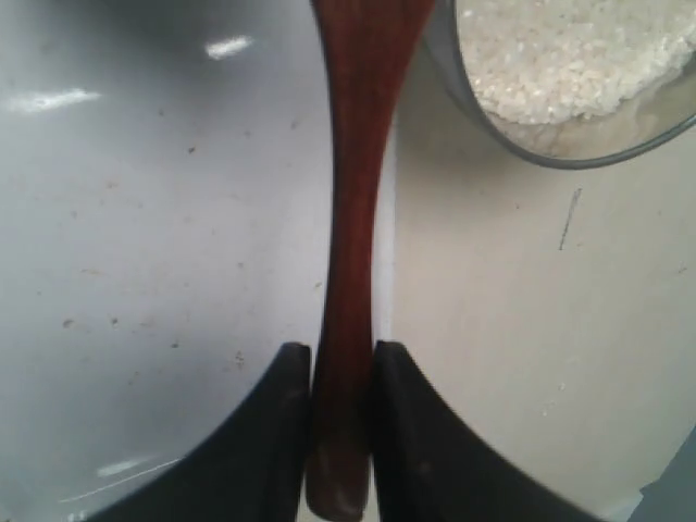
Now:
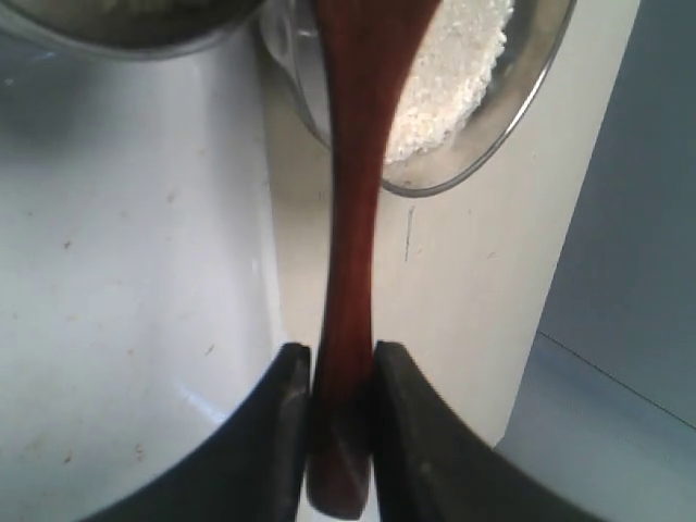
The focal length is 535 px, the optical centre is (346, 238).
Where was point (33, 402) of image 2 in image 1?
[148, 287]
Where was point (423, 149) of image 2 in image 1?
[585, 115]
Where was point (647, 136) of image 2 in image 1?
out of view
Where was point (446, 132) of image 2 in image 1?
[622, 99]
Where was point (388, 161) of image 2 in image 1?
[530, 122]
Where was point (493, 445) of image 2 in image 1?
[639, 483]
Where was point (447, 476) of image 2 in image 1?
on the gripper
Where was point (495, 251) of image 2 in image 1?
[687, 266]
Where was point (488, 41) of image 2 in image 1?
out of view
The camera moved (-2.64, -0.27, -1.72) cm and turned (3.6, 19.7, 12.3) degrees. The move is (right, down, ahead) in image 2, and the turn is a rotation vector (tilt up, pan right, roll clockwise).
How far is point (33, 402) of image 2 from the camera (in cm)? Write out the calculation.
In image 1: (148, 287)
Lens distortion: small
Corrected for the turn = (148, 287) rotated by (-3.6, -19.7, -12.3) degrees = (-81, 410)
Shift in x = -81 - 33 = -114 px
Pixels from centre = -81 - 346 = -427 px
Depth = (focal length * move right - pixels from centre * move ahead) / shift = (535 * (-2.64) - (-427) * (-1.72)) / (-114) = (-1412.4 - 734.44) / (-114) = -2146.84 / (-114) = 18.8 cm
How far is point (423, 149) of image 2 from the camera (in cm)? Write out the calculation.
In image 1: (585, 115)
Lens distortion: small
Corrected for the turn = (585, 115) rotated by (-3.6, -19.7, -12.3) degrees = (362, 133)
Shift in x = 362 - 423 = -61 px
Pixels from centre = 362 - 346 = 16 px
Depth = (focal length * move right - pixels from centre * move ahead) / shift = (535 * (-2.64) - 16 * (-1.72)) / (-61) = (-1412.4 - (-27.52)) / (-61) = -1384.88 / (-61) = 22.7 cm
